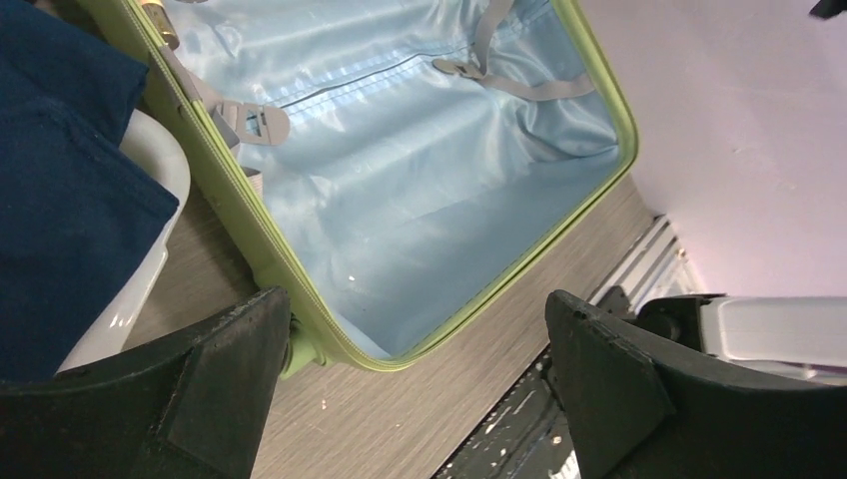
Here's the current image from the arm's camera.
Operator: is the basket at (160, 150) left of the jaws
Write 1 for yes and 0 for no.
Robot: 1
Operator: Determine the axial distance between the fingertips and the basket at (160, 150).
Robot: Something like 9.7 cm.
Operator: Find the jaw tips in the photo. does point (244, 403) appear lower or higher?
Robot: Point (244, 403) is lower in the photo.
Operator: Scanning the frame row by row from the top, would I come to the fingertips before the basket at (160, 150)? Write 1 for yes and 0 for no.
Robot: 0.
